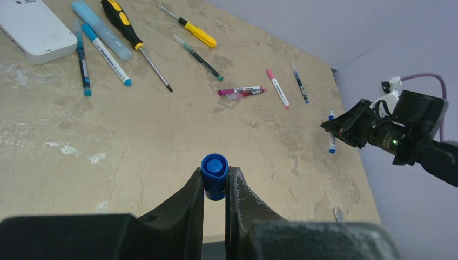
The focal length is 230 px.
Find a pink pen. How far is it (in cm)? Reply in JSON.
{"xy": [282, 96], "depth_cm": 64.0}
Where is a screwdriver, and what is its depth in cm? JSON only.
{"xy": [115, 13], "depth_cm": 40.7}
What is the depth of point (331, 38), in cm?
80.0
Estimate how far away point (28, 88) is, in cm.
31.4
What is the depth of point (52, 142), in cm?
30.6
